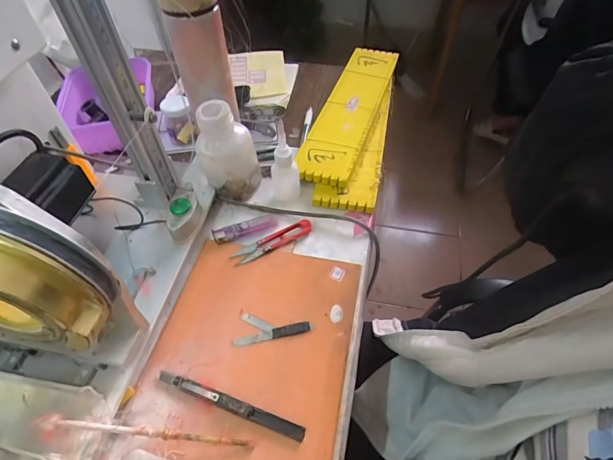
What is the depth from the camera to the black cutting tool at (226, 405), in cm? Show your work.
Edge pixels: (159, 373), (304, 436)
Physical span parallel to the image plane ≈ 14.0 cm
Apparent span = √((304 − 159)² + (436 − 373)²) = 158 px
Focal length ≈ 380 px
Depth = focal length × physical span ÷ apparent span = 380 × 14.0 ÷ 158 = 33.7 cm
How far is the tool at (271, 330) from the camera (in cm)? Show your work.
Edge pixels: (232, 342), (312, 326)
Physical span parallel to the image plane ≈ 8.2 cm
Apparent span = √((312 − 232)² + (342 − 326)²) = 82 px
Depth = focal length × physical span ÷ apparent span = 380 × 8.2 ÷ 82 = 38.0 cm
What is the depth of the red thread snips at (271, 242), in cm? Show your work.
Edge pixels: (231, 258), (310, 221)
Physical span parallel to the image plane ≈ 10.3 cm
Apparent span = √((310 − 231)² + (258 − 221)²) = 87 px
Depth = focal length × physical span ÷ apparent span = 380 × 10.3 ÷ 87 = 45.0 cm
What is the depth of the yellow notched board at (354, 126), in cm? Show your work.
Edge pixels: (374, 49), (315, 182)
Physical span parallel to the image plane ≈ 22.7 cm
Apparent span = √((374 − 315)² + (182 − 49)²) = 145 px
Depth = focal length × physical span ÷ apparent span = 380 × 22.7 ÷ 145 = 59.5 cm
